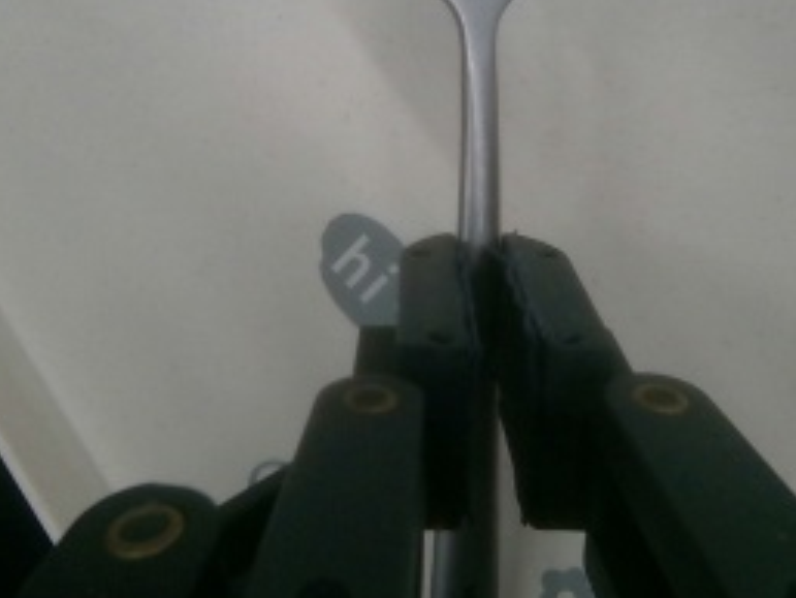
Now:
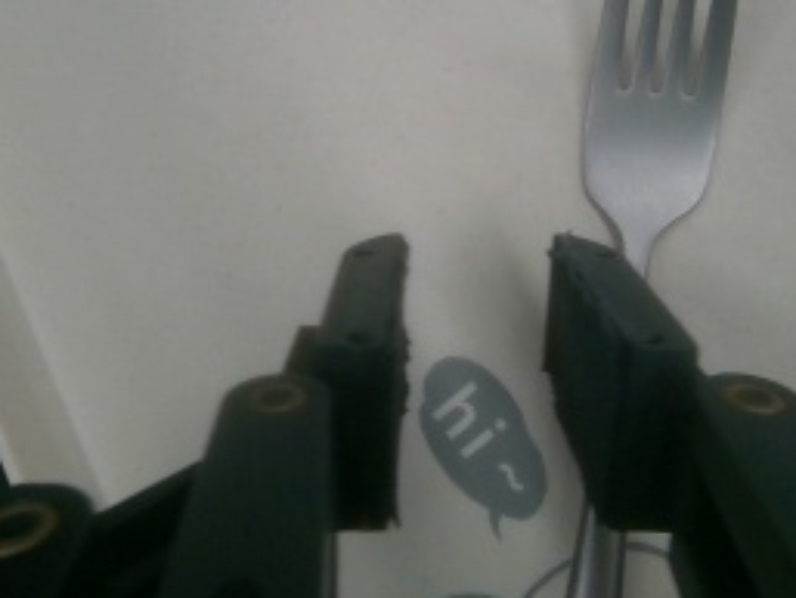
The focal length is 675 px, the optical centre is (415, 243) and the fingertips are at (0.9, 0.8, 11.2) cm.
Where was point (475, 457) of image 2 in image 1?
[372, 301]
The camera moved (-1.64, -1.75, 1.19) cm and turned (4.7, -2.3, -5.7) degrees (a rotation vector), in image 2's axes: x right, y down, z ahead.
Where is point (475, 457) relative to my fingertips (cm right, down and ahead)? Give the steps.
In image 1: (372, 301)
Lens distortion: small
Corrected for the turn = (372, 301) rotated by (-4.7, 2.3, 5.7) degrees = (390, 354)
Parallax in y = 354 - 457 = -103 px
Pixels from centre = 354 - 243 = 111 px
Depth = (focal length × move down - pixels from centre × move ahead) / parallax = (675 × (-1.75) - 111 × 1.19) / (-103) = (-1181.25 - 132.09) / (-103) = -1313.34 / (-103) = 12.8 cm
Right of the camera = (x - centre x) × depth / focal length = (475 - 415) × 12.8 / 675 = 1.1 cm
Down from the camera = (y - centre y) × depth / focal length = (457 - 243) × 12.8 / 675 = 4.1 cm
From the fingertips = (right, down, depth) - fingertips = (1.1, 4.1, 12.8) - (0.9, 0.8, 11.2) = (0.2, 3.3, 1.6) cm
If I closed now, would that point be between the fingertips? no
